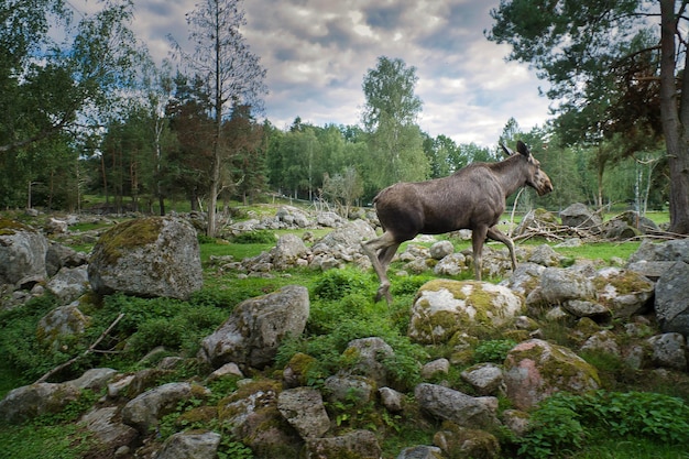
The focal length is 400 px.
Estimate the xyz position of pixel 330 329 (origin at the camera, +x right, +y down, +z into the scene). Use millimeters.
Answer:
(-210, 1529, 6051)

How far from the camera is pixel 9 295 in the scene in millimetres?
10195

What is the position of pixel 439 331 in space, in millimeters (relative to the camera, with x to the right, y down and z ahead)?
(1320, 1419, 5496)

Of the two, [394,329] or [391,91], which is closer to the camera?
[394,329]

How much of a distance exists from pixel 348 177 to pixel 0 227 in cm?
4010

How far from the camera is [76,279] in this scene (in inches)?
376

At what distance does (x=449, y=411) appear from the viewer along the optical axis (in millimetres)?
3643

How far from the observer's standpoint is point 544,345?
4359 millimetres

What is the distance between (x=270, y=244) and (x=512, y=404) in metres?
18.6

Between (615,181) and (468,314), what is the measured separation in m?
57.7

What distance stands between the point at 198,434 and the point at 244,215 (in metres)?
39.2

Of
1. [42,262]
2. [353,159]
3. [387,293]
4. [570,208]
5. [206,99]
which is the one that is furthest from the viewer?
[353,159]

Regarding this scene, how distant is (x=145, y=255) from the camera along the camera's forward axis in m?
7.94

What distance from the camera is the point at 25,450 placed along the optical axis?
3.92 meters

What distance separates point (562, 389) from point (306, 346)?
2846 mm

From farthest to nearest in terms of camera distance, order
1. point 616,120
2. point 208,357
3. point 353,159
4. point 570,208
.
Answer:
1. point 353,159
2. point 570,208
3. point 616,120
4. point 208,357

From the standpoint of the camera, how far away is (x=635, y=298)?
5.27 metres

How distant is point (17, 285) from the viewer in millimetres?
11031

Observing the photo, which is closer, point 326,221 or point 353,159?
point 326,221

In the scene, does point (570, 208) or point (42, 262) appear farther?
point (570, 208)

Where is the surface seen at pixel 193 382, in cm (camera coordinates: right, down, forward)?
(-178, 180, 467)

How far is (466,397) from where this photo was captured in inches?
146

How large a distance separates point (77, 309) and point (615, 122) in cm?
1894
